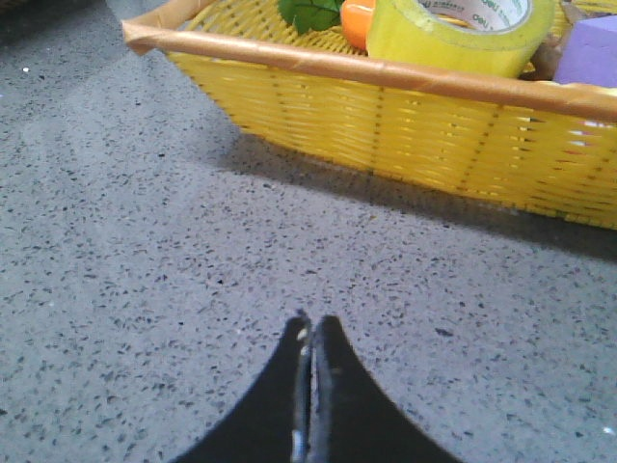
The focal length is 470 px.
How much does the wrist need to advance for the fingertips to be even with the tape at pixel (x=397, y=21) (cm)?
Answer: Looks like 20.2 cm.
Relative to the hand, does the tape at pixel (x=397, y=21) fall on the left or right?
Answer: Right, no doubt.
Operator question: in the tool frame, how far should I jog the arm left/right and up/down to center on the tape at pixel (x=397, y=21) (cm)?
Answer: To line the gripper up with the tape at pixel (x=397, y=21) in its own frame, it should move 5.2 cm right and 8.3 cm up.
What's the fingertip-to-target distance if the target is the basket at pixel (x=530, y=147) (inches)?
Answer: 5.0 in away.
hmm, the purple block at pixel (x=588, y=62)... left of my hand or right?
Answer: Right, I think.
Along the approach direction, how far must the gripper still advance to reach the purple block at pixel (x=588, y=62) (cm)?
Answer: The purple block at pixel (x=588, y=62) is 20.3 cm ahead.
